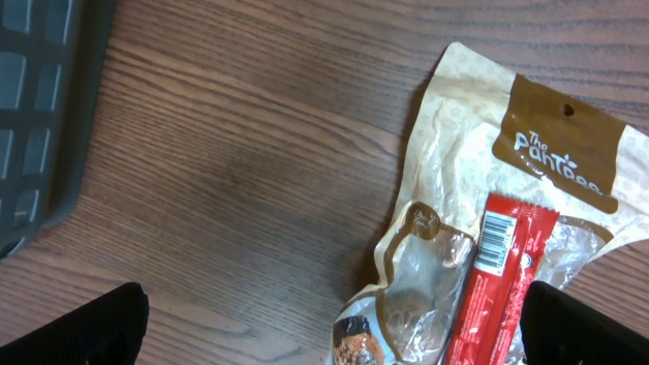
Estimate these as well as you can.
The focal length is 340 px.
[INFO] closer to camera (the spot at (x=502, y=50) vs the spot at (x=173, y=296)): The spot at (x=502, y=50).
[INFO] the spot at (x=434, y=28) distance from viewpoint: 8 in.
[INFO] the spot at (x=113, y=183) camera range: 9 in.
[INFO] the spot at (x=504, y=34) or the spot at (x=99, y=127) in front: The spot at (x=504, y=34).
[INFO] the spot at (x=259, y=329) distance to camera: 10 in.
